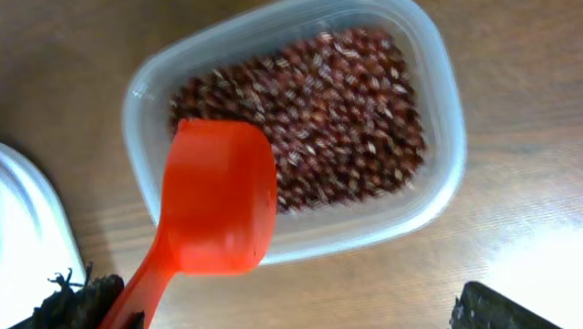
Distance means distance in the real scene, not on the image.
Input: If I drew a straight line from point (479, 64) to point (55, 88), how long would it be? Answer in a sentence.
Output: The real-world distance between point (479, 64) and point (55, 88) is approximately 31 centimeters.
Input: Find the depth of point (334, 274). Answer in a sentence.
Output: In this image, the depth of point (334, 274) is roughly 25 centimeters.
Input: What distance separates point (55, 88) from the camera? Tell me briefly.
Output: The camera sees point (55, 88) at a depth of 28 centimeters.
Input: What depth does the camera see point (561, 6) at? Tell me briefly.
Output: From the lens, point (561, 6) is about 20 centimeters away.
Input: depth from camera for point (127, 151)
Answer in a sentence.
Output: From the viewpoint of this photo, point (127, 151) is 28 centimeters away.
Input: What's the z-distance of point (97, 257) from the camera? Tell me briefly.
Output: Along the camera's viewing axis, point (97, 257) is 30 centimeters out.
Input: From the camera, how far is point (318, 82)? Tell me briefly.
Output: The range from the camera to point (318, 82) is 19 centimeters.
